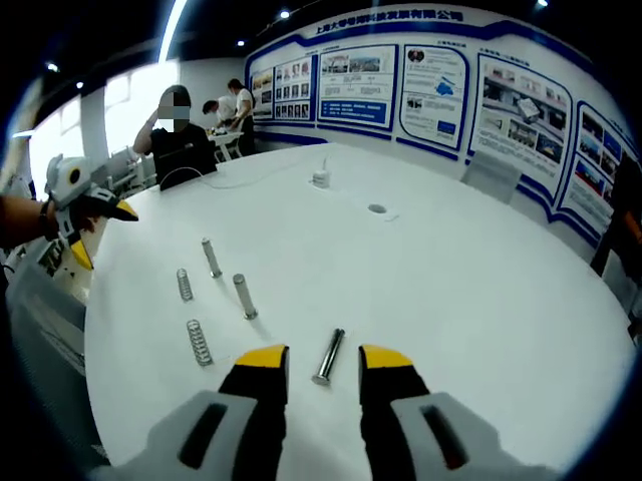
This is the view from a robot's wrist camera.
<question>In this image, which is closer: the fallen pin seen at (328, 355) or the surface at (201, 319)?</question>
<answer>The fallen pin seen at (328, 355)</answer>
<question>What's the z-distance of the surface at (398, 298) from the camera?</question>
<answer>24.7 centimeters</answer>
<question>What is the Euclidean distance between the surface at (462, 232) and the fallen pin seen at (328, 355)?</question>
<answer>38.8 centimeters</answer>
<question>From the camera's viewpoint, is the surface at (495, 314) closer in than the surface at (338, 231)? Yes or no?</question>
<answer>Yes</answer>
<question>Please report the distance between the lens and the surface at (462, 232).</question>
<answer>38.8 centimeters</answer>
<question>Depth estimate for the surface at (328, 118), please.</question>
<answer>246.1 centimeters</answer>
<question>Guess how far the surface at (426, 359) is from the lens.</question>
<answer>17.8 centimeters</answer>
